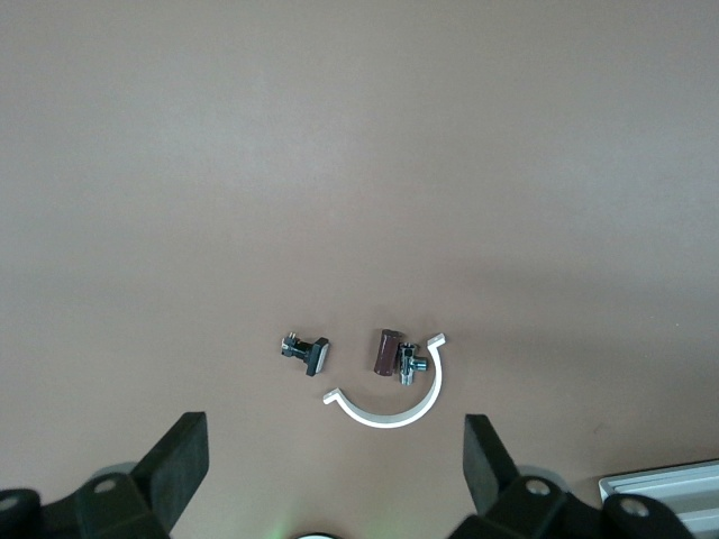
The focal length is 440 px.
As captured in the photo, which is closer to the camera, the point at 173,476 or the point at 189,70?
the point at 173,476

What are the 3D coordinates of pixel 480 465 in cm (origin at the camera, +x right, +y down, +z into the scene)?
(3.4, 5.6, 12.7)

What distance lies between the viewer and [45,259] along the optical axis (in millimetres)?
643

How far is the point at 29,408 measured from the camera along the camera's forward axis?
68.7cm

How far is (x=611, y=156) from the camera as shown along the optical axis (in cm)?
56.8

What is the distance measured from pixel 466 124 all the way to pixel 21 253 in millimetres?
670

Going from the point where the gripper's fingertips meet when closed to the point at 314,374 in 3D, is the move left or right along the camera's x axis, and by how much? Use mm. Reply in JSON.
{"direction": "left", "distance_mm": 59}

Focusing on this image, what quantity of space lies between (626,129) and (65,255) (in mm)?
803

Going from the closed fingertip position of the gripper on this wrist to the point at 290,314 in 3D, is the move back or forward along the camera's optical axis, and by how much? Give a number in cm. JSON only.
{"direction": "forward", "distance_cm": 47.0}

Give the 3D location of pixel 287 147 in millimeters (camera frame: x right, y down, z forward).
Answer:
(-104, -173, 593)

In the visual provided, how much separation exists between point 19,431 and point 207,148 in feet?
1.811

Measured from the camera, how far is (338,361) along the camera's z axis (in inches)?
25.25

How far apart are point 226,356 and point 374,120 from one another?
402mm

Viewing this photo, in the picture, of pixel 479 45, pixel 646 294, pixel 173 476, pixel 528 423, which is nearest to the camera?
pixel 173 476

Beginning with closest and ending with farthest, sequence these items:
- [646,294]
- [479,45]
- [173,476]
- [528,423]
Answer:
[173,476]
[479,45]
[646,294]
[528,423]

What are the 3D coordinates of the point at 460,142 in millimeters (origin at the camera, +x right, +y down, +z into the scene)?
(129, -176, 577)

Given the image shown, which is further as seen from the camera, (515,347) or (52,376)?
(52,376)

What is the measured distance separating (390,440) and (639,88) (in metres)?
0.591

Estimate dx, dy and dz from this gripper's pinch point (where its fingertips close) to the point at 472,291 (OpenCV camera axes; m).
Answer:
(0.164, -0.038, 0.446)

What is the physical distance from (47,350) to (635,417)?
0.889 m

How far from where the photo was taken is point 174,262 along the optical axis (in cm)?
63.1

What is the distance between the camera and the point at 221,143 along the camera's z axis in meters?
0.598

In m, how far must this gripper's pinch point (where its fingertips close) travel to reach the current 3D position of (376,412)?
0.509

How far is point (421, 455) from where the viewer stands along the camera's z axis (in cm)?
65.8

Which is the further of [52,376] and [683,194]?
[52,376]

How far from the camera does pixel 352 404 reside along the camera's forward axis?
645 millimetres

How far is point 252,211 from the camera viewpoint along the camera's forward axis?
0.611 metres
